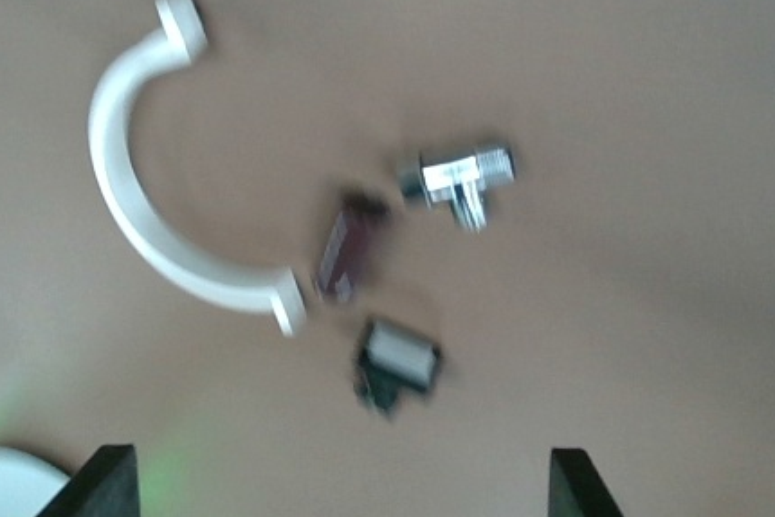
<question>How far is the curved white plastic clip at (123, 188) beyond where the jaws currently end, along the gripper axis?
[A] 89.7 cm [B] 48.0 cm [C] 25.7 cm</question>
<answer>[C]</answer>
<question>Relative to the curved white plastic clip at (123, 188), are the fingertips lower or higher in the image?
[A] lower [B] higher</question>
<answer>[A]</answer>
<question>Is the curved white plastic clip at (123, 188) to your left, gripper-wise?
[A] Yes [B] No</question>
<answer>[A]</answer>
